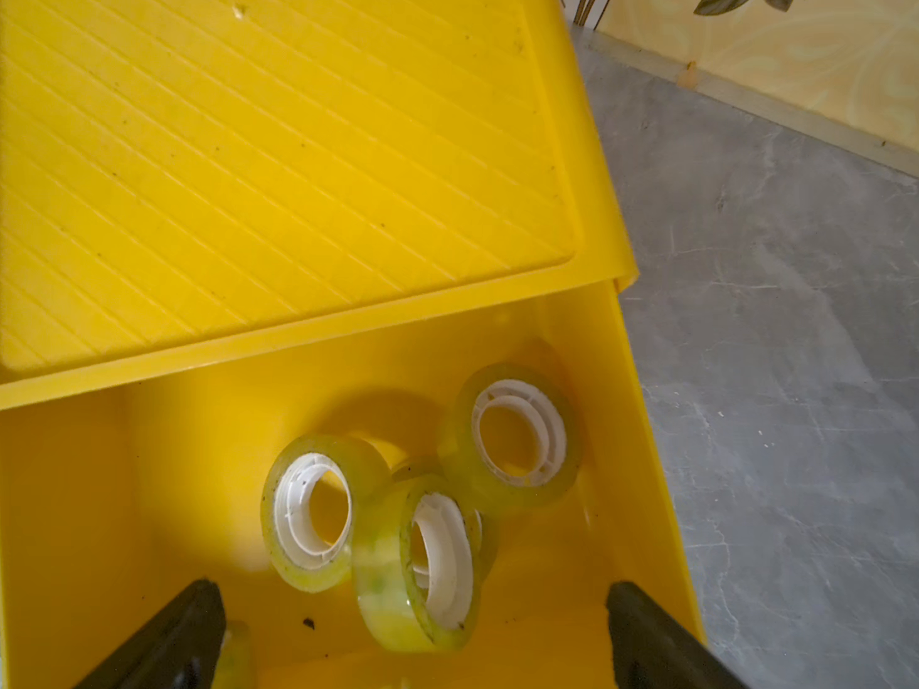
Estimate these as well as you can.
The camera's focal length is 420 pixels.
For the fingertips to meet the yellow plastic drawer at 248,168, what sideways, vertical and forward/back shift is required? In centimetres, please.
4.4 cm left, 8.1 cm up, 6.2 cm forward
If the gripper were to line up with the tape roll at 310,562, would it shift left or right?
left
how far in front of the tool tip is the tape roll at 310,562, along the approach
In centimetres, please.
3.4 cm
